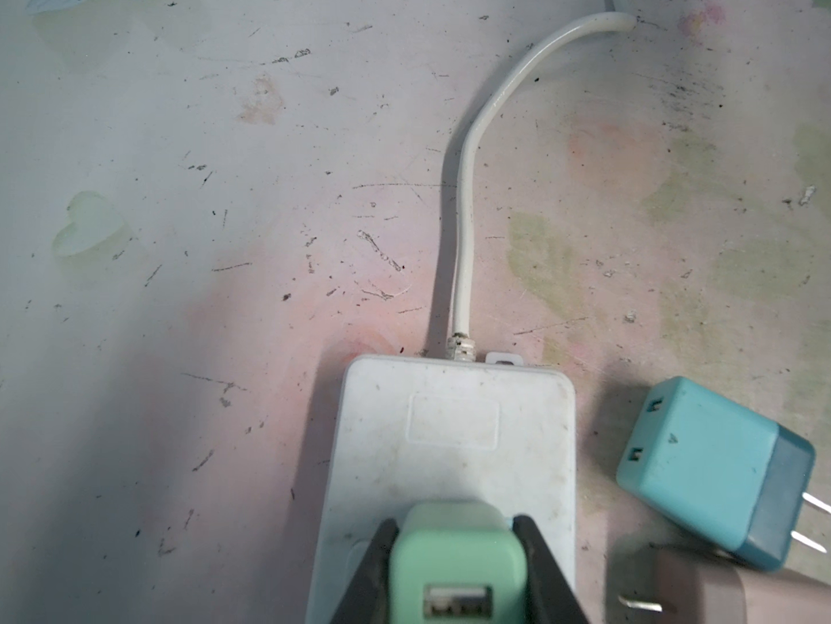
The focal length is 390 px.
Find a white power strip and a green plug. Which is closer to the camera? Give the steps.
White power strip: at (447, 430), depth ≈ 12.3 cm
Green plug: at (458, 555), depth ≈ 7.2 cm
Comparison: 7.2 < 12.3
Closer to the camera: green plug
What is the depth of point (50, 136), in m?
0.21
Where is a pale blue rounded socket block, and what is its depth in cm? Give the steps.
Pixel: (696, 457)
Edge pixels: (671, 518), (729, 400)
Size in pixels = √((729 - 671)² + (518 - 400)²) = 131 px
Physical size ≈ 4.1 cm
Distance from the camera = focal length × physical size / size in pixels = 390 × 4.1 / 131 = 12.2 cm
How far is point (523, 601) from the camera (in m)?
0.07
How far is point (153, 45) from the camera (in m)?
0.22
